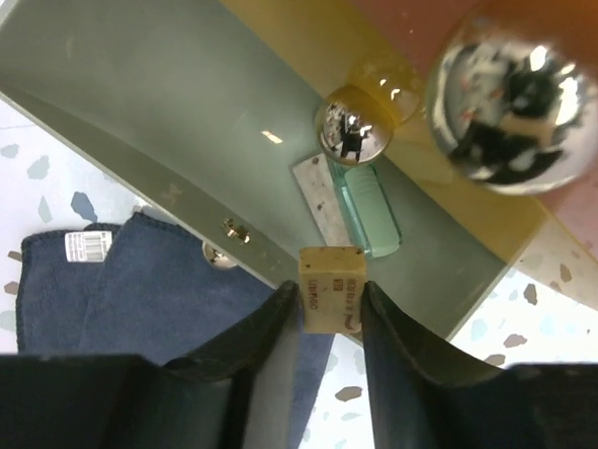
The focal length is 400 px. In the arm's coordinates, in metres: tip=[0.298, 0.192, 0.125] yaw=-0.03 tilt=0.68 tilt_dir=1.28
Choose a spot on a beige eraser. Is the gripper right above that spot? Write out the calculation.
Beige eraser: at (333, 287)
Where the gripper would land: (328, 290)
Error right in the picture ≈ -0.001 m
Error up in the picture ≈ 0.006 m
Picture right, in the arm's axes = (cos(yaw), sin(yaw)) = (cos(-0.03), sin(-0.03)) = (1.000, -0.030)
Picture up, in the arm's axes = (-sin(yaw), cos(yaw)) = (0.030, 1.000)
Move = error right × picture right + error up × picture up = -0.001 × (1.000, -0.030) + 0.006 × (0.030, 1.000) = (-0.001, 0.006) m
Target = tip + move = (0.298, 0.192) + (-0.001, 0.006) = (0.297, 0.198) m
Distance to move = √((-0.001)² + 0.006²) = 0.006 m
Lined up (within 0.02 m)? 0.006 < 0.02, so yes
